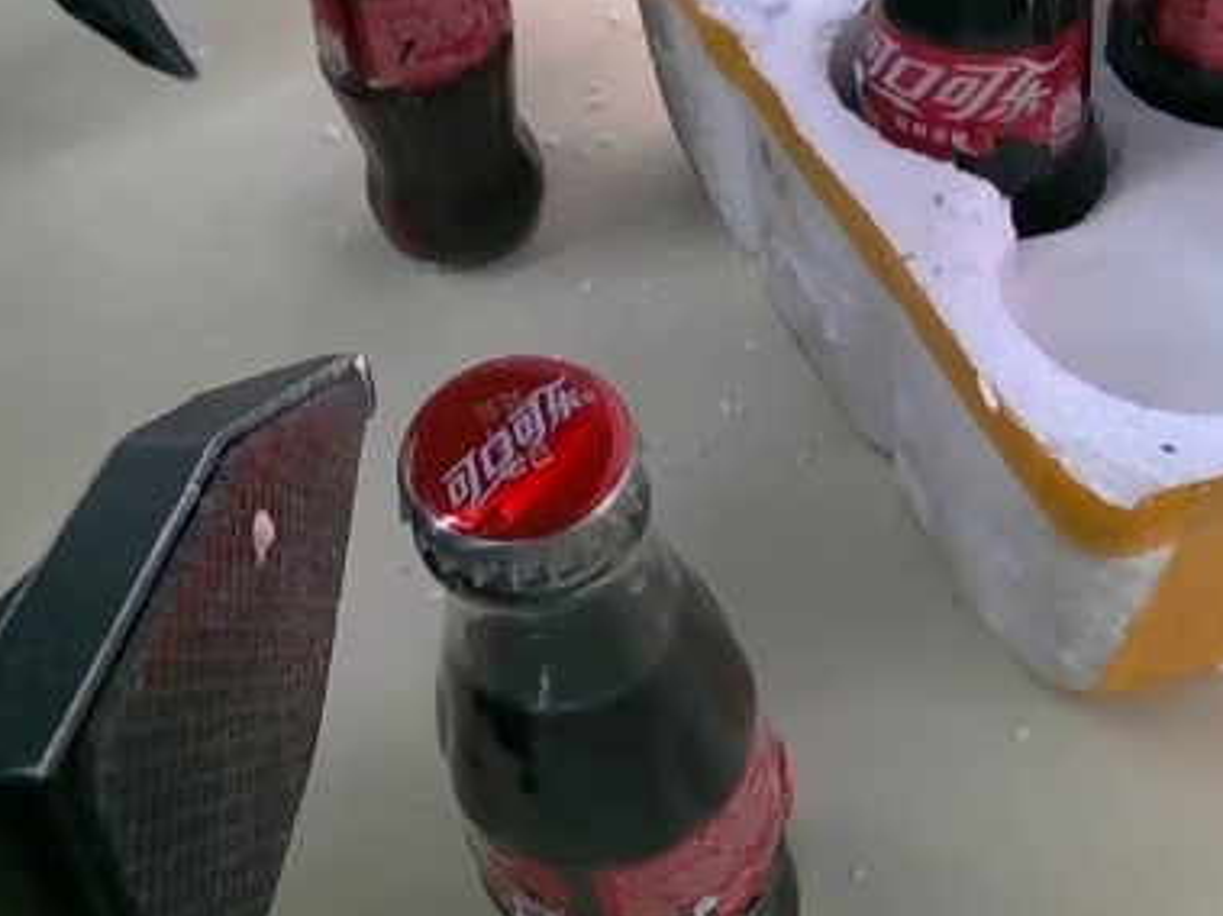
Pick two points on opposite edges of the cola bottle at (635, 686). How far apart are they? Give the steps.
Physical size ≈ 4.4 cm
Edges: (450, 764), (736, 644)
Size in pixels = √((736 − 450)² + (764 − 644)²) = 310 px
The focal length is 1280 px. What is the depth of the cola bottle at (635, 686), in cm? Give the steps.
Depth = focal length × physical size ÷ size in pixels = 1280 × 4.4 ÷ 310 = 18.2 cm
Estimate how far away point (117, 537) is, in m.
0.07
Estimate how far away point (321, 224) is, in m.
0.43
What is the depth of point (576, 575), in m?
0.15
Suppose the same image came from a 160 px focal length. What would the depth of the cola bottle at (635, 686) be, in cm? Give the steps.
Depth = focal length × physical size ÷ size in pixels = 160 × 4.4 ÷ 310 = 2.3 cm
